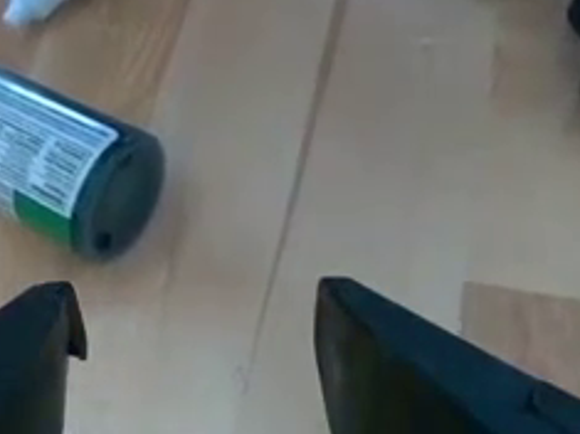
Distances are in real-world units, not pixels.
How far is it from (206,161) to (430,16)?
7.4 cm

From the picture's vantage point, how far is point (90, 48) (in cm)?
23.8

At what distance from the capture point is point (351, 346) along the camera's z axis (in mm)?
94

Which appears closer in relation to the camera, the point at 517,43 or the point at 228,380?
the point at 228,380

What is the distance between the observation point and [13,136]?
0.605ft

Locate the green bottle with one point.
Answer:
(1, 141)

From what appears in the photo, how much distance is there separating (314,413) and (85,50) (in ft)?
0.419

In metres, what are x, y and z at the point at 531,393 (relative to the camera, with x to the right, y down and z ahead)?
(0.021, 0.016, 0.078)

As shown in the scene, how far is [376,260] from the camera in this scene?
199 mm

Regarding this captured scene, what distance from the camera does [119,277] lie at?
203 mm

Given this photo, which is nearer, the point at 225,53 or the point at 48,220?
the point at 48,220

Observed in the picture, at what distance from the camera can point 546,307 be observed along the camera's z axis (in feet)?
0.628

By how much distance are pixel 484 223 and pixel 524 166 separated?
0.018 metres

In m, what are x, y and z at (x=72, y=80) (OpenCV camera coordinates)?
(-0.065, -0.041, 0.232)

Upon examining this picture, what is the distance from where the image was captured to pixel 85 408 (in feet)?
0.616

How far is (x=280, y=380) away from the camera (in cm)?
18.8

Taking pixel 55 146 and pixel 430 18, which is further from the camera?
pixel 430 18

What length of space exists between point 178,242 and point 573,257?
91 mm
